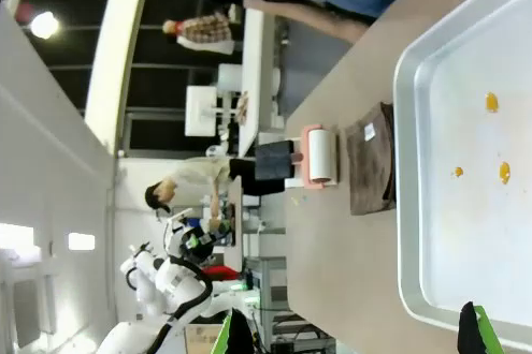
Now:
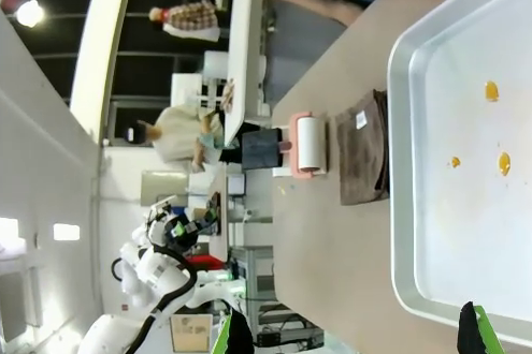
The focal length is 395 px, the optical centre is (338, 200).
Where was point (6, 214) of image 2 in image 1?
[22, 222]
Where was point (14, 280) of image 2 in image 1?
[28, 288]
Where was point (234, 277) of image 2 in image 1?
[249, 287]
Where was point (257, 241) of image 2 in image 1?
[271, 252]
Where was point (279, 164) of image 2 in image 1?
[291, 175]
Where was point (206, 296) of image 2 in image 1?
[221, 306]
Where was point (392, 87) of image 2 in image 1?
[398, 100]
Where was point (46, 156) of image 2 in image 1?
[62, 166]
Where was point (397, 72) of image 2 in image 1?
[402, 85]
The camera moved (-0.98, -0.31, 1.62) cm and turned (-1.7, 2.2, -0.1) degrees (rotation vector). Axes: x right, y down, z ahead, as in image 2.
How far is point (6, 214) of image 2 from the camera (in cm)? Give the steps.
In image 1: (22, 222)
Lens distortion: too large to triangulate
Depth ≈ 218.6 cm
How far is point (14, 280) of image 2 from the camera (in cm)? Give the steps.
In image 1: (28, 288)
Lens distortion: too large to triangulate
Depth ≈ 222.9 cm
